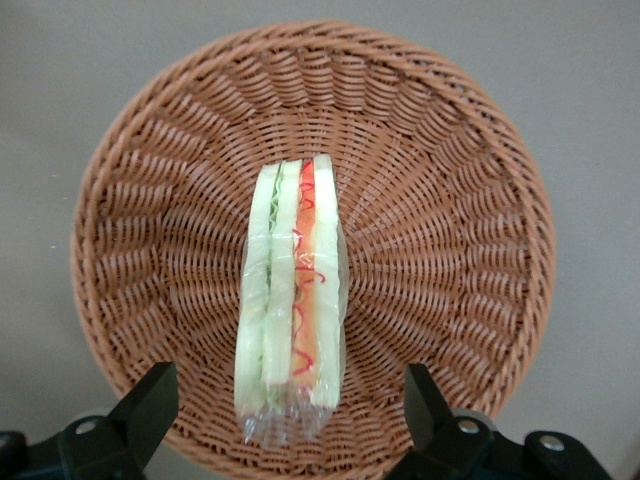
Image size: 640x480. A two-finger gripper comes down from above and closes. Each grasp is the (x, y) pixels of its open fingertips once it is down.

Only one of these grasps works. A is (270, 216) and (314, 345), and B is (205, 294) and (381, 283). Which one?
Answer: B

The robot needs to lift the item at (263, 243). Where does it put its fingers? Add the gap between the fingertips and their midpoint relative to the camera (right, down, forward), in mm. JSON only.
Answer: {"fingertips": [[224, 285], [362, 280]], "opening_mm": 70, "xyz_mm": [-15, 19, 197]}

